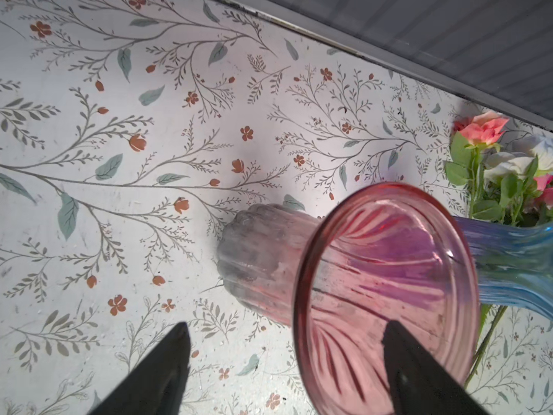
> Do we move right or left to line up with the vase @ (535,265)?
Right for the vase @ (535,265).
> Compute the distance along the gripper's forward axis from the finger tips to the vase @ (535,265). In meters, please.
Close to 0.078 m.
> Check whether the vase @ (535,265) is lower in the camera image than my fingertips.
No.
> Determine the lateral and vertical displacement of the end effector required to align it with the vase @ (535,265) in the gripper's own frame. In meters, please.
Go 0.180 m right and 0.041 m down.
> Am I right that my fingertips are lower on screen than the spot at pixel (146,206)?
Yes.
